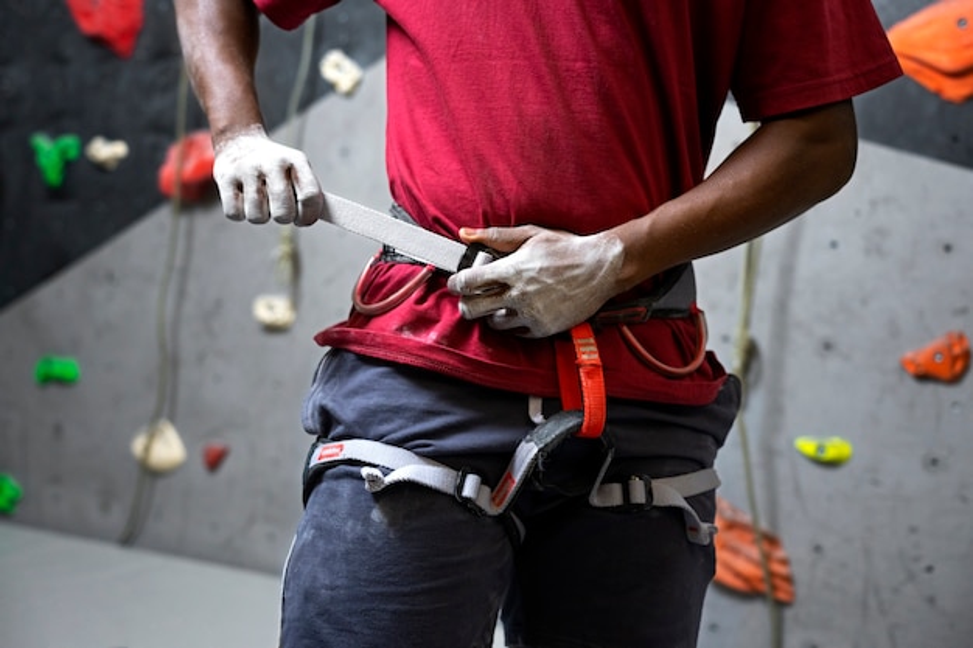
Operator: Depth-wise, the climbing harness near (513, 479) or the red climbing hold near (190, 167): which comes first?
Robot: climbing harness
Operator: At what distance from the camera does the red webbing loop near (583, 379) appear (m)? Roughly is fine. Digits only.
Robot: 1.44
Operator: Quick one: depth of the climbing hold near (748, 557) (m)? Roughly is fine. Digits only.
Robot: 2.40
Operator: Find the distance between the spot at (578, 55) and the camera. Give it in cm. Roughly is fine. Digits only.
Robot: 147
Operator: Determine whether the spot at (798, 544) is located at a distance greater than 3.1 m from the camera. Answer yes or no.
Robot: no
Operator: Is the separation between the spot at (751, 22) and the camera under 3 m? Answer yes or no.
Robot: yes
